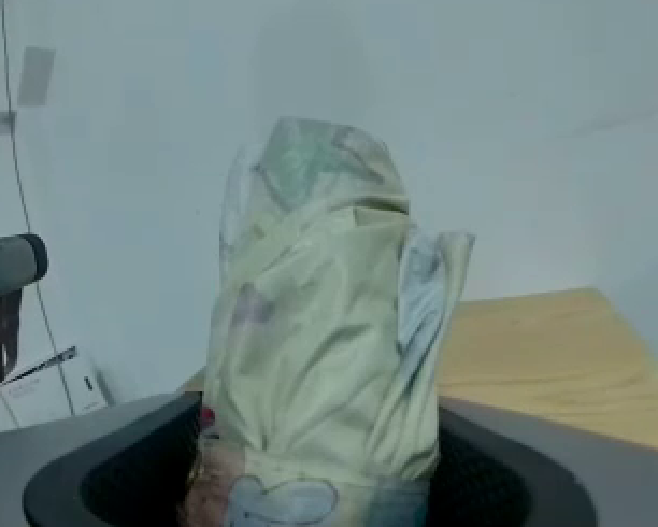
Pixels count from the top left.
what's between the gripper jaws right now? a folded pale cream-green fabric bundle
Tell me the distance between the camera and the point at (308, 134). Approximately 0.095 m.
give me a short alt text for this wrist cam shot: Folded patterned fabric item in front of a pale wall
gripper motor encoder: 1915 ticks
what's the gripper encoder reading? 1915 ticks
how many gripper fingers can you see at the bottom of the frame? Two gripper fingers are visible.
